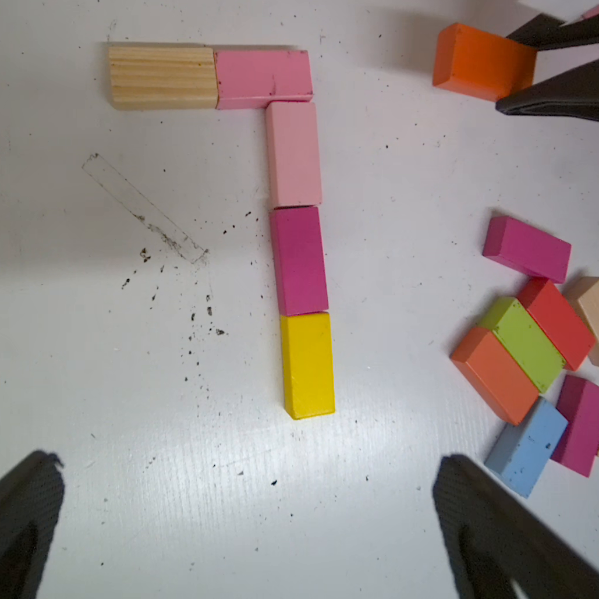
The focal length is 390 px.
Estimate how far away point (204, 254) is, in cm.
23.9
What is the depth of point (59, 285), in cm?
21.9
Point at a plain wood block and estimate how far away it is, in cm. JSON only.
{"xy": [162, 78], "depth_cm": 22.4}
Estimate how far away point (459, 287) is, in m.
0.28
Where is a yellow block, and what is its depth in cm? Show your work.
Position in the image: (307, 364)
Edges: (283, 367), (332, 365)
Size in pixels = sqrt((332 - 283)^2 + (367 - 365)^2) = 49 px
True size ≈ 3.1 cm
Distance = focal length * true size / size in pixels = 390 * 3.1 / 49 = 24.7 cm
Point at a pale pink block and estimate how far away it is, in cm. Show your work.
Position in the image: (293, 154)
Edges: (290, 101), (296, 206)
Size in pixels = sqrt((296 - 290)^2 + (206 - 101)^2) = 105 px
True size ≈ 6.1 cm
Distance = focal length * true size / size in pixels = 390 * 6.1 / 105 = 22.7 cm
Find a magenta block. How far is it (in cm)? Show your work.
Position in the image: (298, 261)
Edges: (275, 263), (323, 258)
Size in pixels = sqrt((323 - 275)^2 + (263 - 258)^2) = 48 px
True size ≈ 3.1 cm
Distance = focal length * true size / size in pixels = 390 * 3.1 / 48 = 25.2 cm
